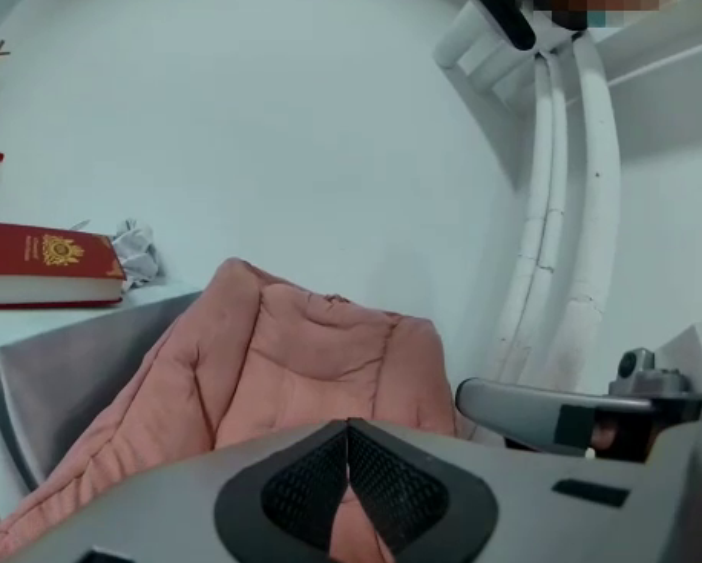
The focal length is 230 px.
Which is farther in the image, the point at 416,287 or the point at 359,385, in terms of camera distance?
the point at 416,287

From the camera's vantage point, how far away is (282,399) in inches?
19.21

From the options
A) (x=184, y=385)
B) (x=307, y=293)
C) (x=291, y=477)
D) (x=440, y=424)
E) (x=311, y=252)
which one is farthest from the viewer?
(x=311, y=252)

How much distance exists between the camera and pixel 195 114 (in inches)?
24.51

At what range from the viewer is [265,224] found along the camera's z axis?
2.286ft

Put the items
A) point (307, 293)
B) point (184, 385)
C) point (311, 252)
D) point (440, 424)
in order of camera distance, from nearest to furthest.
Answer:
point (184, 385) → point (440, 424) → point (307, 293) → point (311, 252)

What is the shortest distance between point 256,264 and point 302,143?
435 millimetres

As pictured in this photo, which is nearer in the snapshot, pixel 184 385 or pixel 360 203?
pixel 184 385

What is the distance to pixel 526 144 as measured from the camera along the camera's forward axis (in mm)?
905

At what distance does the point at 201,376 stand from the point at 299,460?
43.8 centimetres

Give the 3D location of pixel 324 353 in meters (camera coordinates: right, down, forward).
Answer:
(-0.066, 0.179, 0.554)

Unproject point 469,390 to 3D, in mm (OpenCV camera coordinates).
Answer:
(64, 57, 109)

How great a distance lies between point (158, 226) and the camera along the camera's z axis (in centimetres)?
61.2

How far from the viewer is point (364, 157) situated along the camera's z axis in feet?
2.502

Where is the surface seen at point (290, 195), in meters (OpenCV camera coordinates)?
(-0.192, -0.279, 0.712)

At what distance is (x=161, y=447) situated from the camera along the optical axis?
0.221 meters

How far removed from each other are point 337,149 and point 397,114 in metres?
0.298

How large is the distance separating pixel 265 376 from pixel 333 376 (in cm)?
16.8

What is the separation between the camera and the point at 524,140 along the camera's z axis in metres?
0.918

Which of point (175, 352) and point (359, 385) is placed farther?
point (359, 385)

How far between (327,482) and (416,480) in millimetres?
42

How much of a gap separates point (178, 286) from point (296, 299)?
35.9 centimetres

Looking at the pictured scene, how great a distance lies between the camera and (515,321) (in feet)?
1.703
